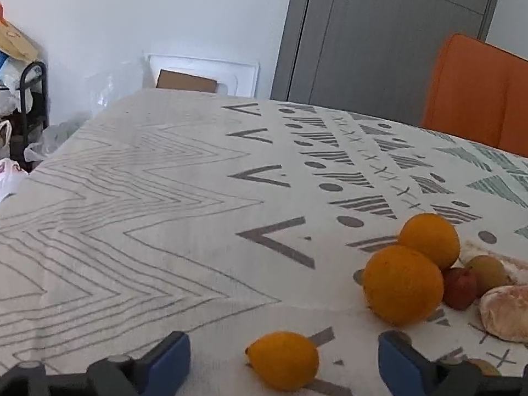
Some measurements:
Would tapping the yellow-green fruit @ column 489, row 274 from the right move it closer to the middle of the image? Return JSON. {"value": "yes"}
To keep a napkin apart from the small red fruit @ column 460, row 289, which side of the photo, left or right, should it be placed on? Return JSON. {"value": "left"}
